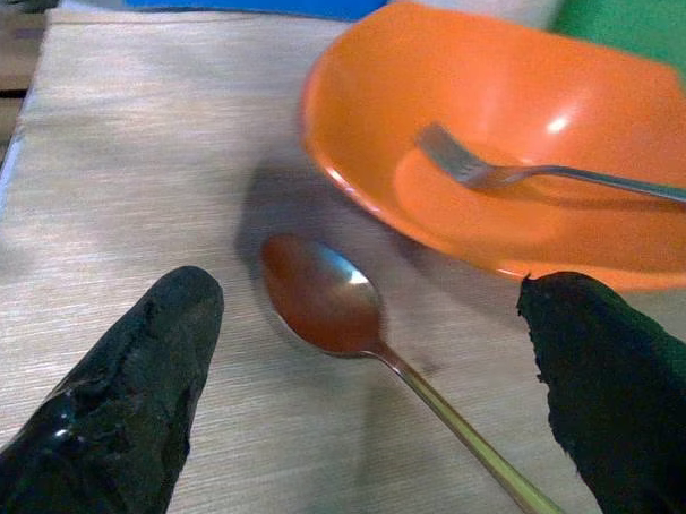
I want to know how far the spoon located at x=319, y=300 is from the camera.
A) 7.2in B) 10.1in
A

Are the camera and the surface at x=110, y=76 separated by more than 20in?
A) No B) Yes
A

Depth estimate for the surface at x=274, y=169, please.
A) 9.4in B) 13.7in
A

Please tell me the depth of the surface at x=464, y=9 as seen from the camera.
A) 16.0in B) 10.6in C) 37.1in D) 24.4in
B

